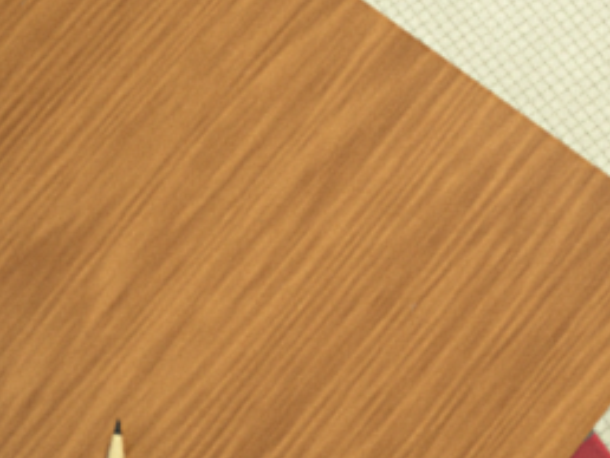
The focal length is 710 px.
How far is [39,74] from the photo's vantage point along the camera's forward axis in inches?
9.41

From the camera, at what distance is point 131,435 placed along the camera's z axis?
0.656 ft

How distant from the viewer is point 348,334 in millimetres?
198

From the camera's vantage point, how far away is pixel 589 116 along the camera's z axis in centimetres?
102.5
